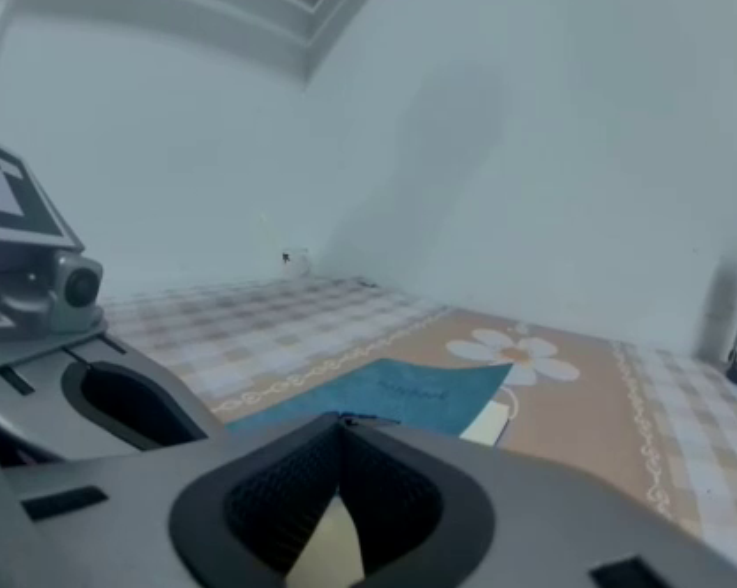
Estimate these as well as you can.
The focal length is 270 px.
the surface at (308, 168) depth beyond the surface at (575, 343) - 44.1 centimetres
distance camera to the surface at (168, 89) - 47.6 centimetres
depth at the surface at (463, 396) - 23.6 centimetres
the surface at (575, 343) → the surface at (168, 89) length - 106.9 centimetres
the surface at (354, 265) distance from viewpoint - 76.0 centimetres
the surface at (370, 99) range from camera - 64.0 centimetres
